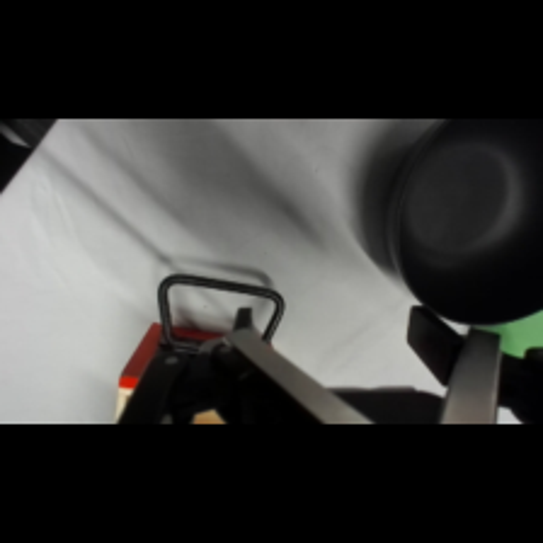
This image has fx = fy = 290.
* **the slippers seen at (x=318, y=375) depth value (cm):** not in view
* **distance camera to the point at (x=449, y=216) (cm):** 26.2
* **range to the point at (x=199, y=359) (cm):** 10.9
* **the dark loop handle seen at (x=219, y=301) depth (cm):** 27.6
